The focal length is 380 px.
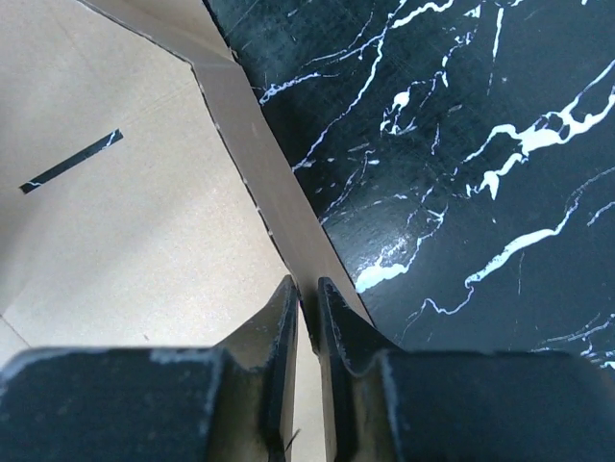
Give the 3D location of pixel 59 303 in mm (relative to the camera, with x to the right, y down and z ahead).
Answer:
(-134, 36, 197)

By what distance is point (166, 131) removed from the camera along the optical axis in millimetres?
164

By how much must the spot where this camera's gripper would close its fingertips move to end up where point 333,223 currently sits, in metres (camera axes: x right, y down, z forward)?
(0.013, -0.025, 0.032)

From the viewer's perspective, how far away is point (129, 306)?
197 millimetres

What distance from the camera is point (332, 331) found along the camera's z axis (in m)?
0.090

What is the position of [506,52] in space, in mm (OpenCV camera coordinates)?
(80, -74, 152)

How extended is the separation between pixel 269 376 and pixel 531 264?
0.177 m

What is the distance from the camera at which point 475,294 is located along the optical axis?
19.4 centimetres

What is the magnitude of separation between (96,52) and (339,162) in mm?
111

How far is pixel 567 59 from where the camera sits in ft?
0.500

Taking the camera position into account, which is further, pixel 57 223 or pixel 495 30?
pixel 57 223

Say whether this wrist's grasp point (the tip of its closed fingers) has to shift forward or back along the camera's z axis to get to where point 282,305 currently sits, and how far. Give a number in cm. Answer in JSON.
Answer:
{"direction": "back", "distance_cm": 4.0}

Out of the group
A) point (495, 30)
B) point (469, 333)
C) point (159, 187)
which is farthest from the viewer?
point (469, 333)

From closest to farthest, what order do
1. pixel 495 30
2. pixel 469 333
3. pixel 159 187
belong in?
pixel 495 30 < pixel 159 187 < pixel 469 333

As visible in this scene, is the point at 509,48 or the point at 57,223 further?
the point at 57,223

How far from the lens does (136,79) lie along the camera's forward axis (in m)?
0.156

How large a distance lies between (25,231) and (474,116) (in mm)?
218

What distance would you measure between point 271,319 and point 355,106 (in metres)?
0.103

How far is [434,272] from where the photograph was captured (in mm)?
190

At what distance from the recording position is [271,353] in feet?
0.246

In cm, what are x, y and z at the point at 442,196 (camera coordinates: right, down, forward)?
(6.1, -1.8, 17.5)

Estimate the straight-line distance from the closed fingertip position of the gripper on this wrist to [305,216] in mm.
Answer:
39

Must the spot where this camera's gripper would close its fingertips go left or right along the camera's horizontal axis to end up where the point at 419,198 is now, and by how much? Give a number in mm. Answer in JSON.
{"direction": "right", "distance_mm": 52}

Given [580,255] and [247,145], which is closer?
[247,145]

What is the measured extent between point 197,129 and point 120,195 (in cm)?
5.0

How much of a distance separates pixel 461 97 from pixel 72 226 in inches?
7.46

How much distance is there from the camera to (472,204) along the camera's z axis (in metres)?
0.176
